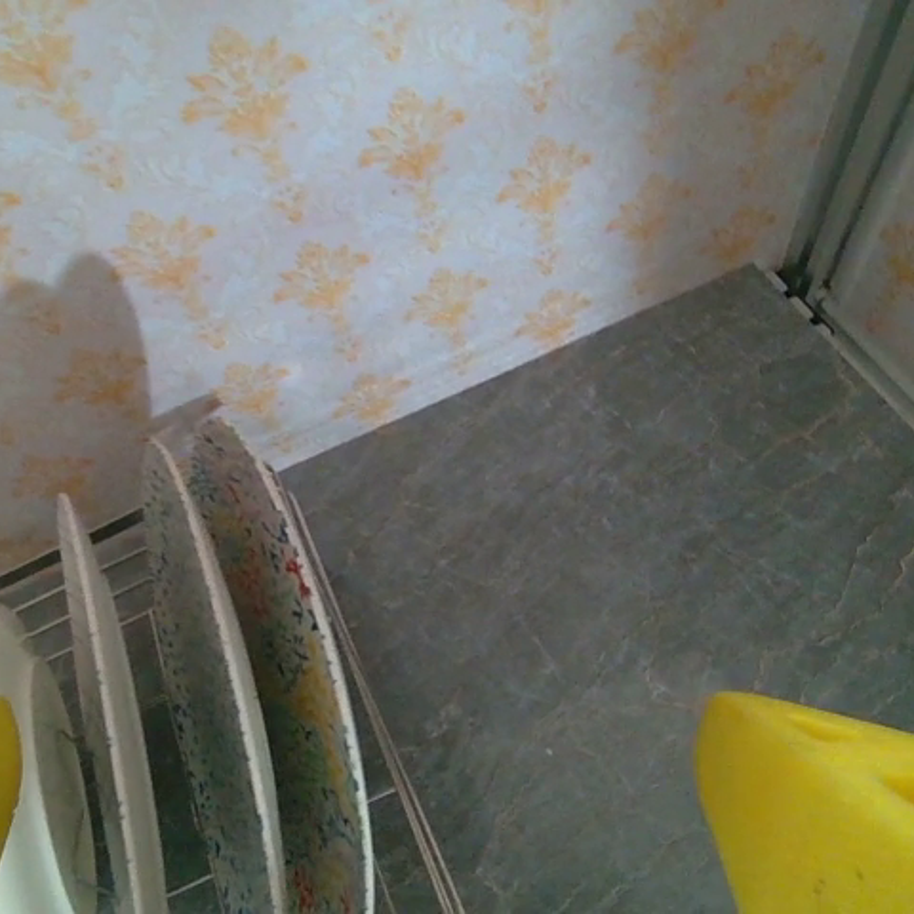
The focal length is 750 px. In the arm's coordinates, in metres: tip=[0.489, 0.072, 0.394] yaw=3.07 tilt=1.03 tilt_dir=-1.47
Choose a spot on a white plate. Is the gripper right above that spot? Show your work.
White plate: at (99, 648)
Spot straight below the gripper: (542, 863)
Offset right in the picture ≈ -0.133 m
Offset up in the picture ≈ 0.060 m
Picture right, in the arm's axes = (cos(yaw), sin(yaw)) = (cos(3.07), sin(3.07)) = (-0.997, 0.072)
Picture up, in the arm's axes = (-sin(yaw), cos(yaw)) = (-0.072, -0.997)
Move = offset right * picture right + offset up * picture up = -0.133 * (-0.997, 0.072) + 0.060 * (-0.072, -0.997) = (0.128, -0.069) m
Goal = tip + move = (0.489, 0.072) + (0.128, -0.069) = (0.617, 0.003) m
Distance to move = sqrt(0.128^2 + (-0.069)^2) = 0.145 m
Lined up (within 0.02 m)? 0.145 >= 0.02, so no
